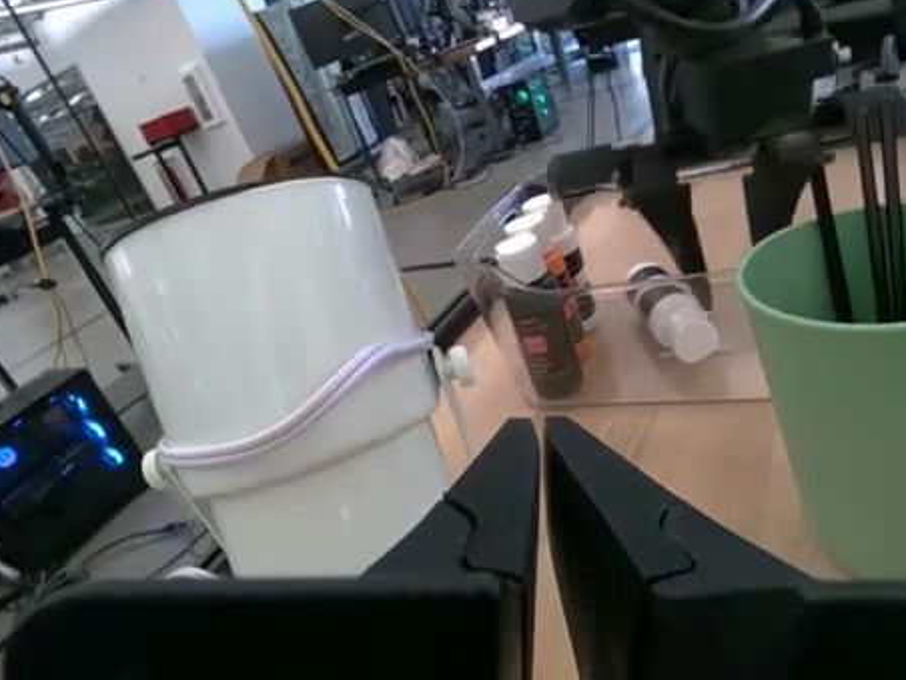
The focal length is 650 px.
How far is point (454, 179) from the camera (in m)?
4.662
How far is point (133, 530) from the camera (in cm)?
205.4
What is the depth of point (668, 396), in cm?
36.8
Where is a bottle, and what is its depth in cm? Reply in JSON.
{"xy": [670, 309], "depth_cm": 32.8}
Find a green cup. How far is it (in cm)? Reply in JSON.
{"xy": [904, 396], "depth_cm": 17.6}
